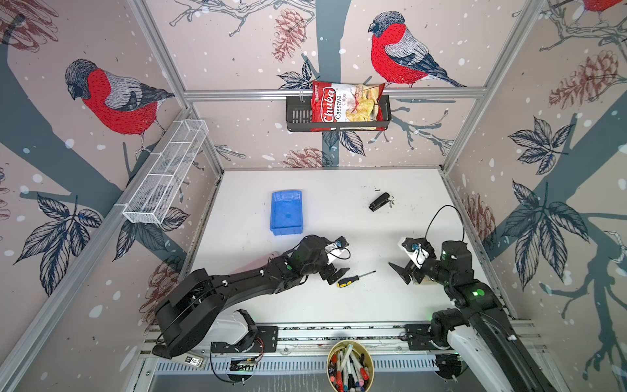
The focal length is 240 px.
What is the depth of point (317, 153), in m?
1.213
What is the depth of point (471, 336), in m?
0.608
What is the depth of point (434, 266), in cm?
65.6
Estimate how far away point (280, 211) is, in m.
1.067
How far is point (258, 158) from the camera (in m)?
1.232
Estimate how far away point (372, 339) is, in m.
0.759
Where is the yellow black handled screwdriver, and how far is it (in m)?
(346, 281), 0.844 m
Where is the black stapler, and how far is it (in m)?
(382, 200), 1.060 m
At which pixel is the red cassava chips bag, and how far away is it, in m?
(336, 106), 0.893 m
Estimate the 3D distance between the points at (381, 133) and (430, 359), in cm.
88.6
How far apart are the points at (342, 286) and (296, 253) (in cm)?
28.9
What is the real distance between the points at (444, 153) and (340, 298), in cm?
88.9
